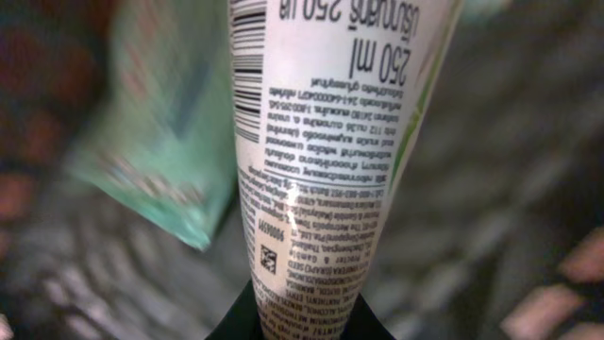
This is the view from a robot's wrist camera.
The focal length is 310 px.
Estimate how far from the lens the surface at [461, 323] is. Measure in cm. Somewhere near 15.4 cm.
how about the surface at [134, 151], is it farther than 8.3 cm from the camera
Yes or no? Yes.
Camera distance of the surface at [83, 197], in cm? I'd say 17.5 cm.
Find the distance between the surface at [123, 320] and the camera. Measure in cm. Roughly 18.7 cm.
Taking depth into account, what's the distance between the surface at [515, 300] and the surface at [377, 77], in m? Just about 0.145 m.
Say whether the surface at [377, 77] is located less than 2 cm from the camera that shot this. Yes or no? No.
